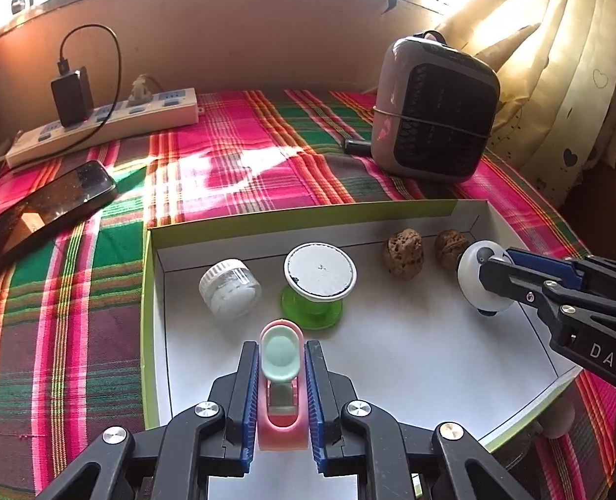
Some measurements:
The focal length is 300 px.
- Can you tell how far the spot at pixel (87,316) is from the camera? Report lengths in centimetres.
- Somewhere near 13.5 centimetres.
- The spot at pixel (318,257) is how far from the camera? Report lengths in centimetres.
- Approximately 14.4 centimetres.
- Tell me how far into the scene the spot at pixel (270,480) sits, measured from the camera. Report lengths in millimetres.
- Around 98 millimetres.
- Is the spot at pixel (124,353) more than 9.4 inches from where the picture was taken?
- no
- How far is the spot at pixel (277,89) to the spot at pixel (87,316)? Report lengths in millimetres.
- Around 422 millimetres, point to point.
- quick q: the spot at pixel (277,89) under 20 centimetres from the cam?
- no
